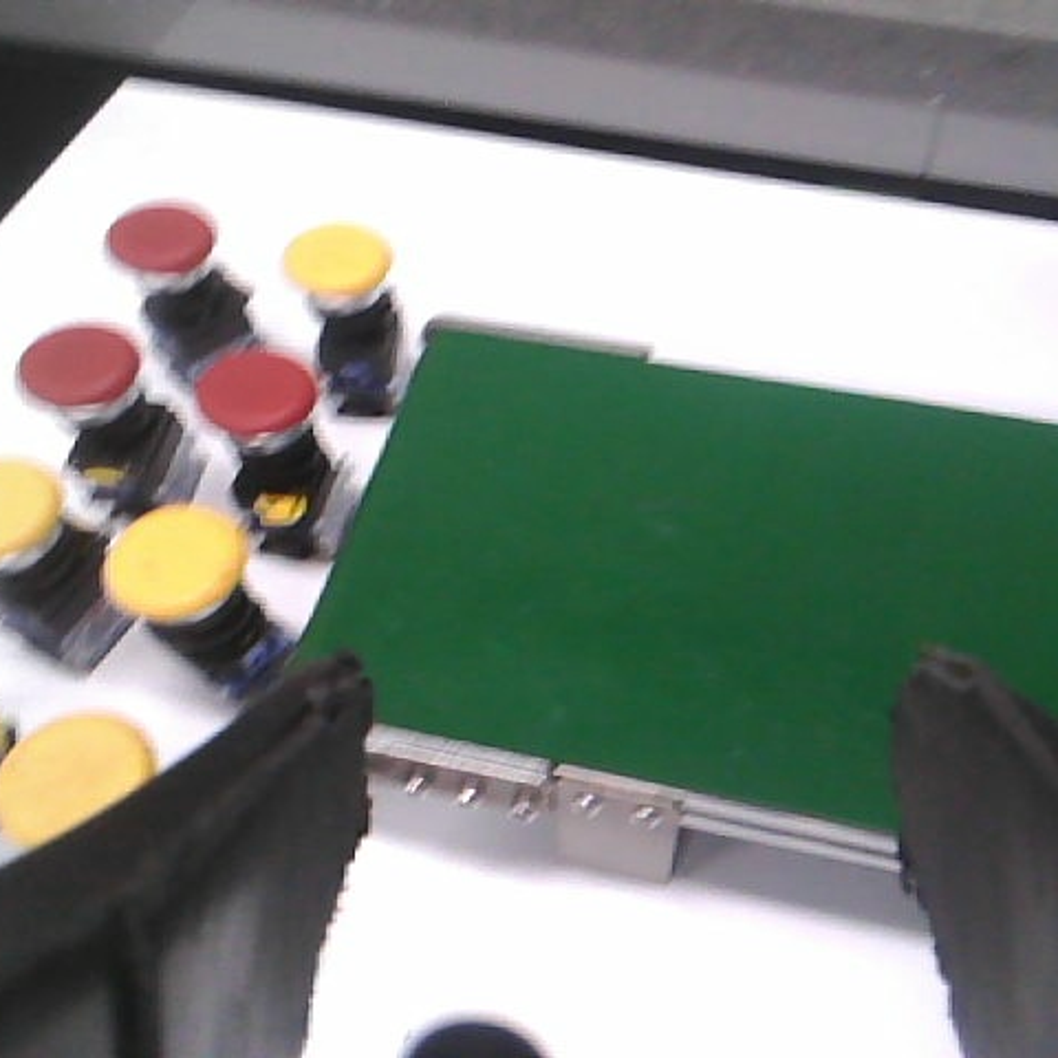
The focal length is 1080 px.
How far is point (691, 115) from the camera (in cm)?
52.1
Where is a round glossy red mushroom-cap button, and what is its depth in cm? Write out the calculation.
Location: (164, 236)
Opposite edges: (109, 239), (214, 239)
Size in the image = 214 - 109 = 105 px
Real size ≈ 3.5 cm
Depth = focal length · real size / size in the image = 1080 · 3.5 / 105 = 36.0 cm
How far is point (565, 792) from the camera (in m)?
0.280
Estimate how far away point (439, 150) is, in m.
0.537
